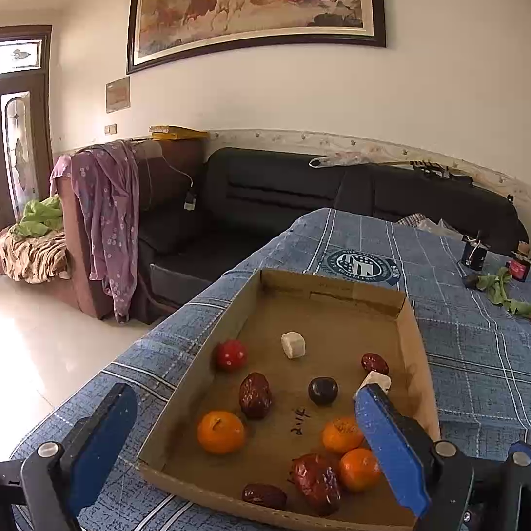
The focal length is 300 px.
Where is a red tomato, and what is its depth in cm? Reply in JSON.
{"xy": [231, 352], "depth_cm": 27.7}
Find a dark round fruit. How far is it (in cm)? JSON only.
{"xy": [323, 389], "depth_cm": 24.8}
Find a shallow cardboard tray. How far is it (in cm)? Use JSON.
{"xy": [345, 319], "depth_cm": 36.5}
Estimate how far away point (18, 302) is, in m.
1.71
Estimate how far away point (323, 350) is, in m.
0.32
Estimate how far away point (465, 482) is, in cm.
5.1
